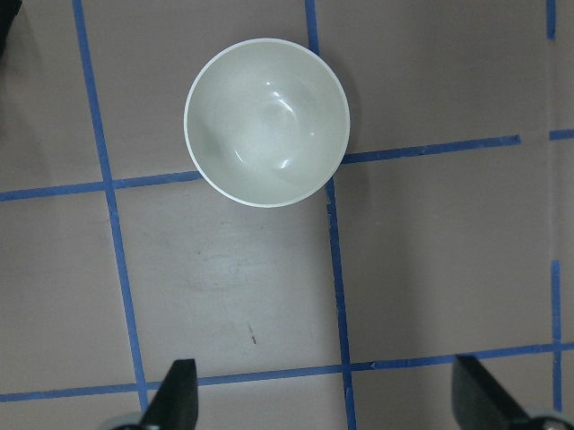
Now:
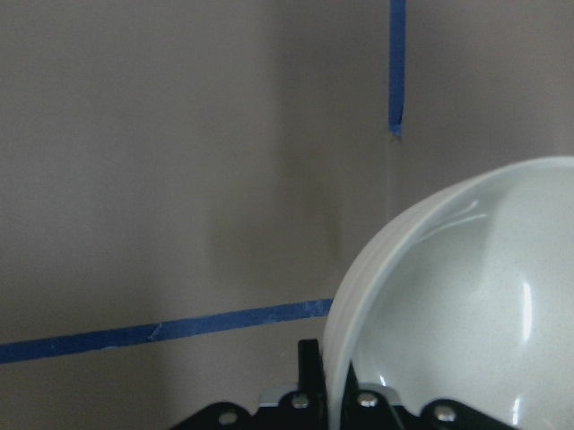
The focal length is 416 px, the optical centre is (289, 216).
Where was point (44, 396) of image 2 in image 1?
[374, 179]
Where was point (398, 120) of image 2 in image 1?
[552, 32]
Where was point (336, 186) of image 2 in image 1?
[517, 71]
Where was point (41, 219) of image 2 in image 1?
[375, 95]
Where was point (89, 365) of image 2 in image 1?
[393, 165]
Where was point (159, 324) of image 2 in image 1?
[425, 146]
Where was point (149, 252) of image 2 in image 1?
[421, 109]
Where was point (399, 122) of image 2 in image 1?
[553, 33]
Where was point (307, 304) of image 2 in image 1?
[501, 137]
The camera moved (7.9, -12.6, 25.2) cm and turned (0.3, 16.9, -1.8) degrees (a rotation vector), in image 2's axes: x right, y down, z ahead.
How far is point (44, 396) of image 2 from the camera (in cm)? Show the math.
In image 1: (374, 179)
Lens distortion: small
With the camera's turn undone = (374, 179) rotated by (-0.3, -16.9, 1.8) degrees = (251, 183)
Disparity in y = 183 - 396 = -213 px
Pixels from centre = 183 - 216 = -33 px
Depth = (focal length * move down - pixels from centre * move ahead) / disparity = (416 * (-12.6) - (-33) * 25.2) / (-213) = (-5241.6 - (-831.6)) / (-213) = -4410 / (-213) = 20.7 cm
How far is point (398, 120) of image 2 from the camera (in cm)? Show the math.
In image 1: (552, 32)
Lens distortion: small
With the camera's turn undone = (552, 32) rotated by (-0.3, -16.9, 1.8) degrees = (408, 63)
Disparity in y = 63 - 120 = -57 px
Pixels from centre = 63 - 216 = -153 px
Depth = (focal length * move down - pixels from centre * move ahead) / disparity = (416 * (-12.6) - (-153) * 25.2) / (-57) = (-5241.6 - (-3855.6)) / (-57) = -1386 / (-57) = 24.3 cm
